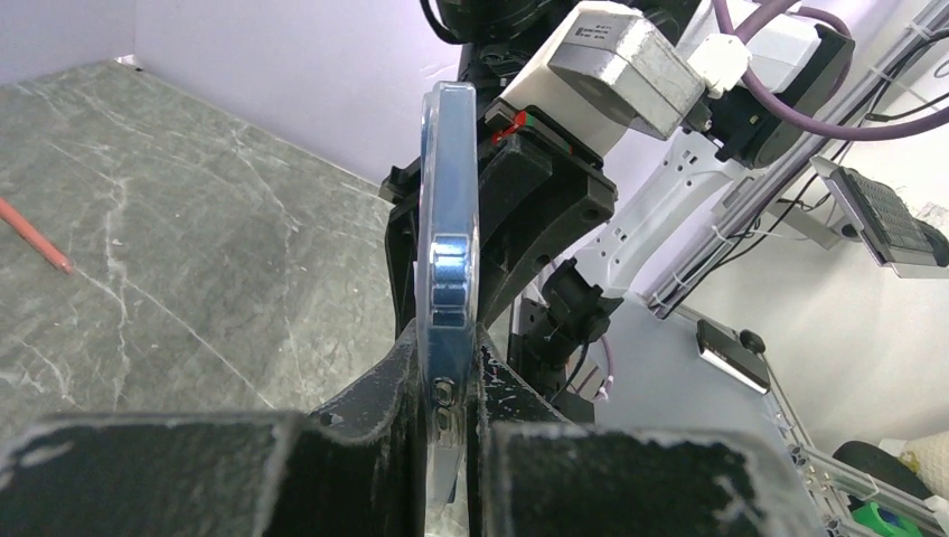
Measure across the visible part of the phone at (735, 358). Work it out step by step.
Real size ≈ 15.5 cm
Edges: (696, 334), (769, 379)
Size in pixels = √((769 − 696)² + (379 − 334)²) = 86 px
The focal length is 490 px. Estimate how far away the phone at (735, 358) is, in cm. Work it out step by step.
Depth = focal length × real size / size in pixels = 490 × 15.5 / 86 = 88.3 cm
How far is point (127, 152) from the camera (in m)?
0.60
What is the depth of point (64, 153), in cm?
54.9
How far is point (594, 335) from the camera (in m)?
0.57
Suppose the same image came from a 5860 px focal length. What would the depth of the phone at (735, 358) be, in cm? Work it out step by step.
Depth = focal length × real size / size in pixels = 5860 × 15.5 / 86 = 1056.2 cm
